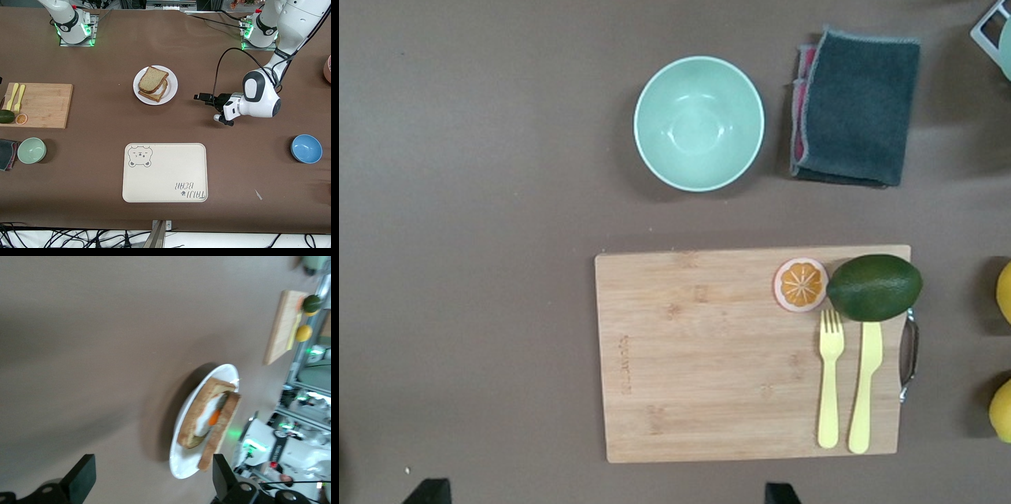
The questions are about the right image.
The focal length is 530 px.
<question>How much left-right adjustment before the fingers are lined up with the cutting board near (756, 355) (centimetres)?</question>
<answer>right 13.1 centimetres</answer>
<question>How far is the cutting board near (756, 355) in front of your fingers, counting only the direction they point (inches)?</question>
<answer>15.9 inches</answer>
